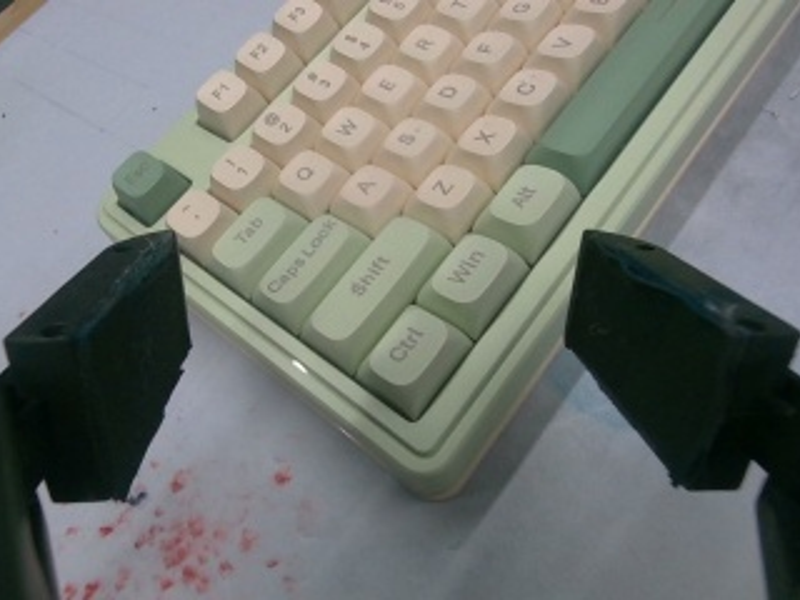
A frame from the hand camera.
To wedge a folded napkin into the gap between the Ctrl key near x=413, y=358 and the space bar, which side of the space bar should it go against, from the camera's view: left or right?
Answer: left
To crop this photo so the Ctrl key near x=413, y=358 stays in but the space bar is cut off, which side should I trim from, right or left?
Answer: right
